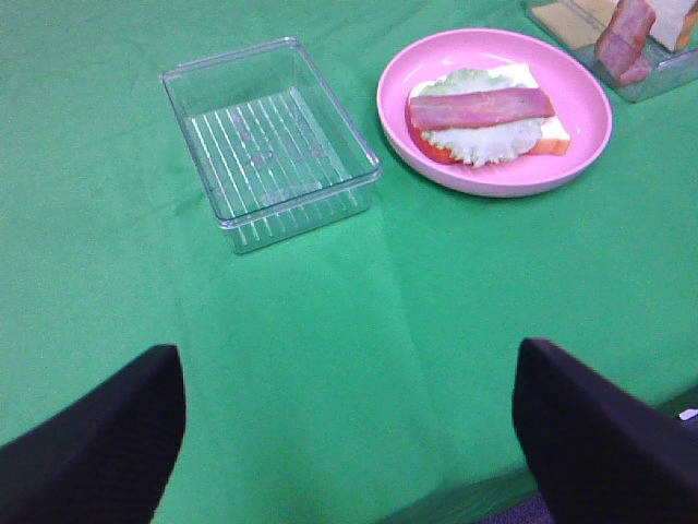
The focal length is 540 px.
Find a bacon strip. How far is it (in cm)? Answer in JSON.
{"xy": [500, 106], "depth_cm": 48.5}
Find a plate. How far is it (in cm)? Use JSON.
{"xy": [578, 97], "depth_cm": 51.6}
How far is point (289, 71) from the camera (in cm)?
53.3
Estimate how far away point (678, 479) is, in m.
0.067
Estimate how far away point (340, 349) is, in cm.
38.2
